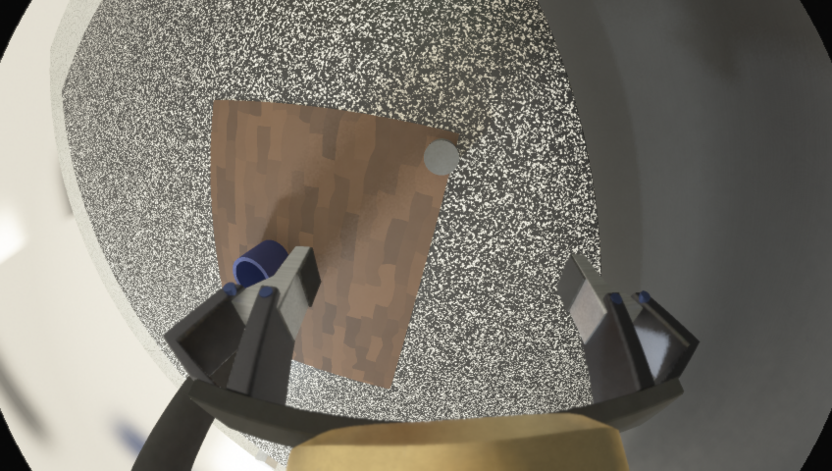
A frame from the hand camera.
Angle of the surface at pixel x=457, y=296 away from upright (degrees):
90 degrees
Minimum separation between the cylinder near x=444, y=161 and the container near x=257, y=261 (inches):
7.8 inches
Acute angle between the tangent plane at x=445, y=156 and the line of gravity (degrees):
90 degrees
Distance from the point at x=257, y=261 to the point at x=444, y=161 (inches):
8.6 inches
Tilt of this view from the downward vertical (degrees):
24 degrees
